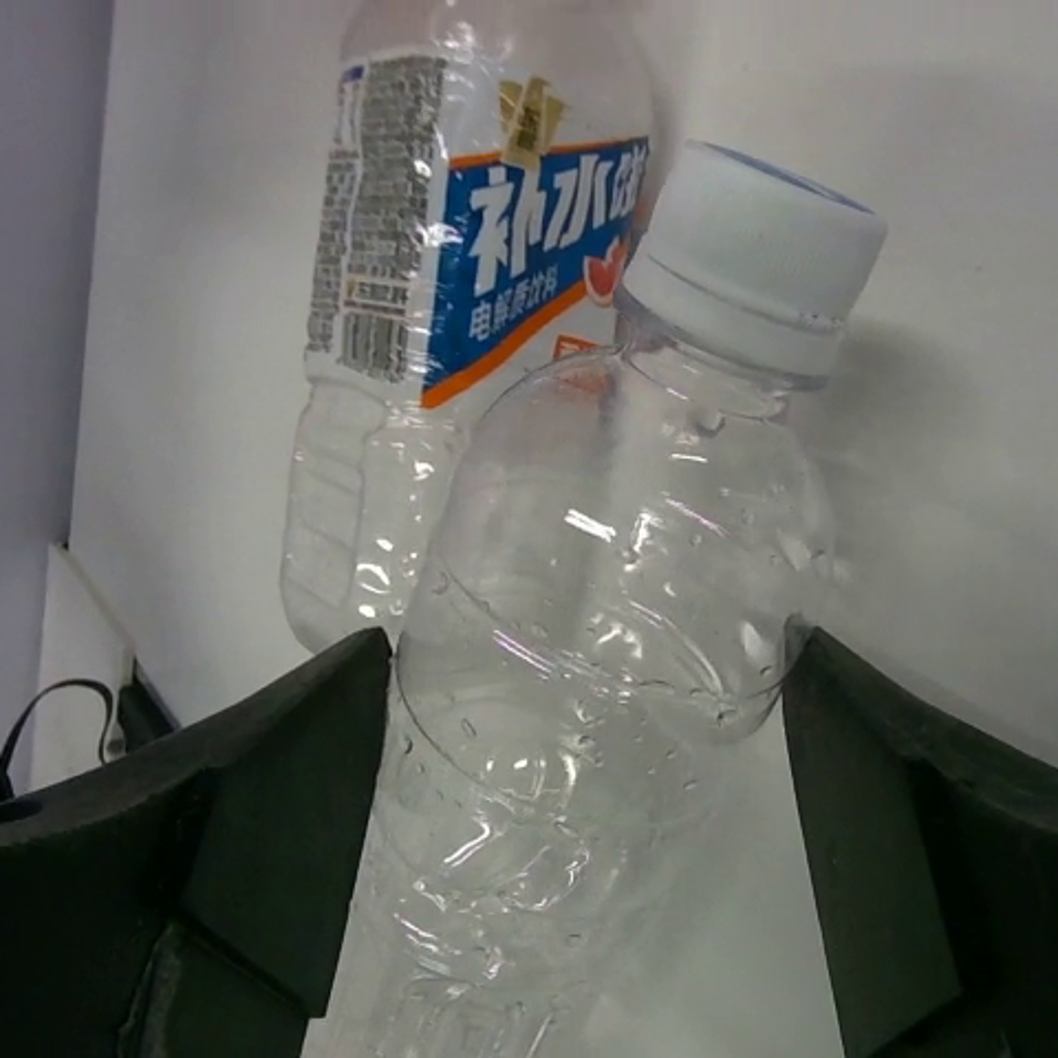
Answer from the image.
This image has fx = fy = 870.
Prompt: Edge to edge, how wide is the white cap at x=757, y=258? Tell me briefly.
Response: My estimate is 3.1cm.

